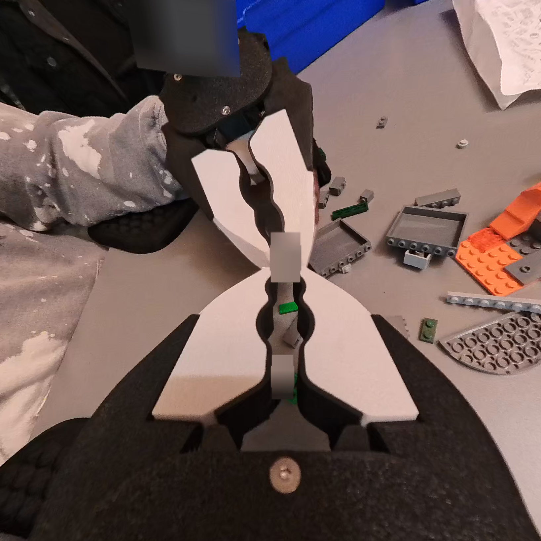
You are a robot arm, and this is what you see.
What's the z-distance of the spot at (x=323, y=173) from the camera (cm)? 24.2
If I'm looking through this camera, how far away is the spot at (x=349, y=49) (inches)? 17.0
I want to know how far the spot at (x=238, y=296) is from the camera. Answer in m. 0.105
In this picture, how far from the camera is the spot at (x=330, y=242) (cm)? 23.8
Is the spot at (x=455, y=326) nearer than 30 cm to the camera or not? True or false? True
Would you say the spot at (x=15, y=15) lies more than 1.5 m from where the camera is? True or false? False
